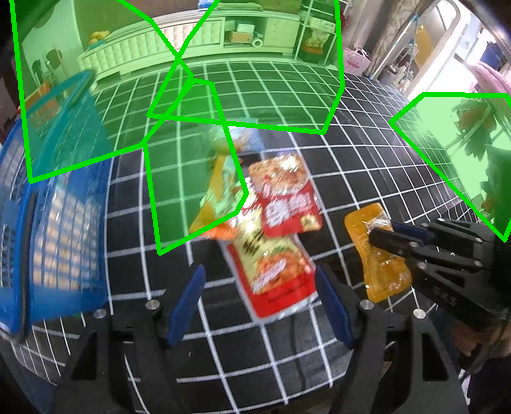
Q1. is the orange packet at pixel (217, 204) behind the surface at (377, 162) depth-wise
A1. No

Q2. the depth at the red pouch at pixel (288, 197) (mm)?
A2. The camera sees the red pouch at pixel (288, 197) at a depth of 187 mm.

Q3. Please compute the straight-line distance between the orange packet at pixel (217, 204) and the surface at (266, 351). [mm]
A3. The straight-line distance between the orange packet at pixel (217, 204) and the surface at (266, 351) is 144 mm.

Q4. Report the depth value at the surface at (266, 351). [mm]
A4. The camera is separated from the surface at (266, 351) by 151 mm.

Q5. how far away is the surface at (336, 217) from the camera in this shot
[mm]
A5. The depth of the surface at (336, 217) is 216 mm.

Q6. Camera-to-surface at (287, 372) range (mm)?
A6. The z-distance from the camera to the surface at (287, 372) is 143 mm.

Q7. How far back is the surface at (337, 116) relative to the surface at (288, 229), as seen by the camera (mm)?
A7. The depth gap between the surface at (288, 229) and the farther surface at (337, 116) is 119 mm.

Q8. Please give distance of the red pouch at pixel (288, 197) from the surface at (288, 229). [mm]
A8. The vector from the red pouch at pixel (288, 197) to the surface at (288, 229) has a length of 32 mm.

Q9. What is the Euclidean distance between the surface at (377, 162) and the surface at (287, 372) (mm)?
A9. The actual distance between the surface at (377, 162) and the surface at (287, 372) is close to 314 mm.

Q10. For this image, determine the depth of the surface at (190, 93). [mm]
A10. In camera coordinates, the surface at (190, 93) has a depth of 274 mm.

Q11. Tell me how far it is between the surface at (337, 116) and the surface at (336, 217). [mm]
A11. In the real scene, the surface at (337, 116) and the surface at (336, 217) are separated by 200 mm, point to point.

